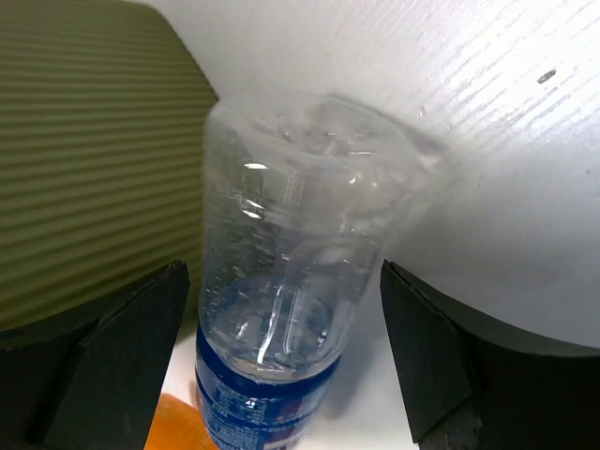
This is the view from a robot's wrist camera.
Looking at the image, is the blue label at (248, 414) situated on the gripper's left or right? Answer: left
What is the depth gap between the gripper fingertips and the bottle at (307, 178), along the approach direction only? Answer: about 1.9 centimetres
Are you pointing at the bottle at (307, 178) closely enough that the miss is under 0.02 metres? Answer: no
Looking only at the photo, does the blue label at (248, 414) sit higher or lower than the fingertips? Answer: lower
